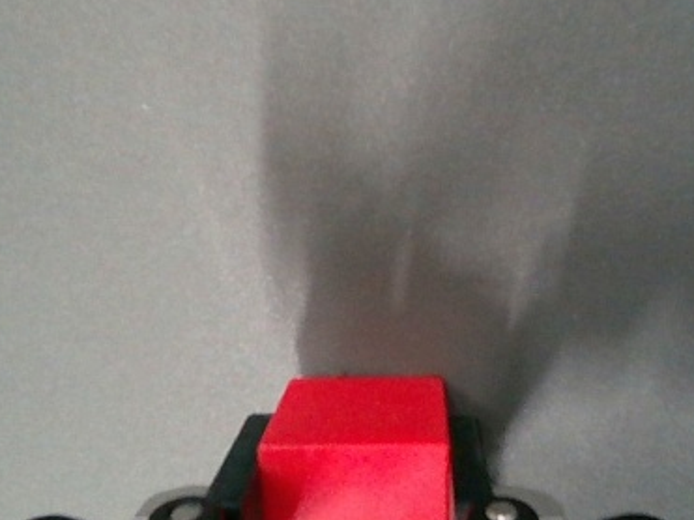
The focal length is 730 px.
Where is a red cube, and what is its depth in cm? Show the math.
Pixel: (354, 461)
Edge pixels: (262, 498), (451, 498)
Size in the image = 451 − 262 = 189 px
Real size ≈ 3.4 cm
Depth = focal length × real size / size in the image = 730 × 3.4 / 189 = 13.1 cm
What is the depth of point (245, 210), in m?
0.15
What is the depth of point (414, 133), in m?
0.14
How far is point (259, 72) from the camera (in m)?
0.14
